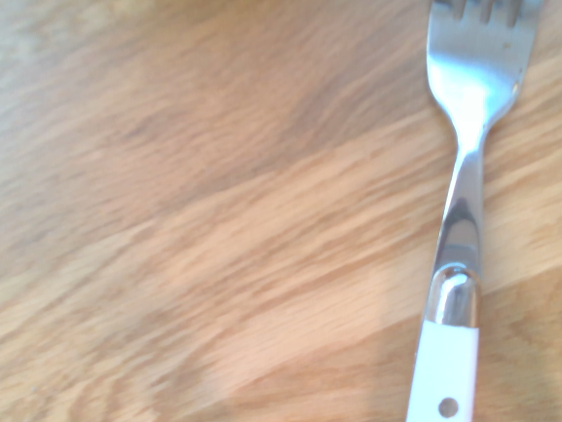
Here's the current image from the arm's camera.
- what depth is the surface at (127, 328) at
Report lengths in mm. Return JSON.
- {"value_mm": 152}
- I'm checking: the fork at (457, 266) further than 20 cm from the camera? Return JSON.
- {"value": false}
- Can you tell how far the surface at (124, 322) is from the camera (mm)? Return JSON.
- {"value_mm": 152}
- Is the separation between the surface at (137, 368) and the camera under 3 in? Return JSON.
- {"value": false}
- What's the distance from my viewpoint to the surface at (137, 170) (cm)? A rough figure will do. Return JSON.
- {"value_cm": 15}
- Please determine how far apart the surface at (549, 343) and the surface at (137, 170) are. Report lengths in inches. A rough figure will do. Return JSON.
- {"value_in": 4}
